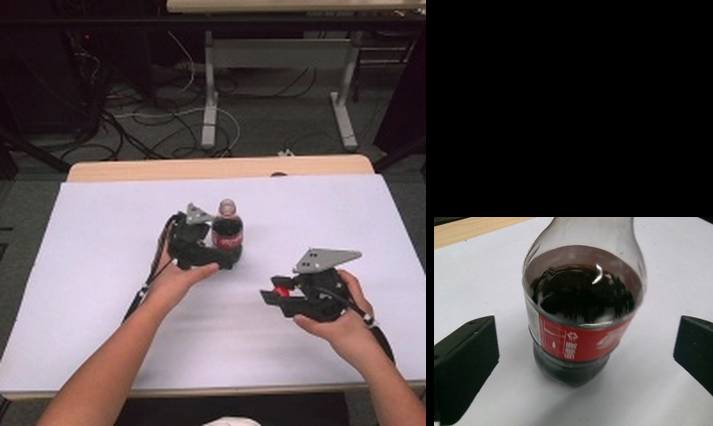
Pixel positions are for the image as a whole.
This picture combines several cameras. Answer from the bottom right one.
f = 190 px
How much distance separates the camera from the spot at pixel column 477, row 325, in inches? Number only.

3.2

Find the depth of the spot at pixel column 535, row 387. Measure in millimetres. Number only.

159

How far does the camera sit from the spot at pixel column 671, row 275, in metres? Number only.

0.259

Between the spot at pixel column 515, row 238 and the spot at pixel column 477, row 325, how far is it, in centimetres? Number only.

23.5

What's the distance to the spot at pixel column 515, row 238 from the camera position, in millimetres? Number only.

277

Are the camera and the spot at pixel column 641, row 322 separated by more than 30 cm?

no

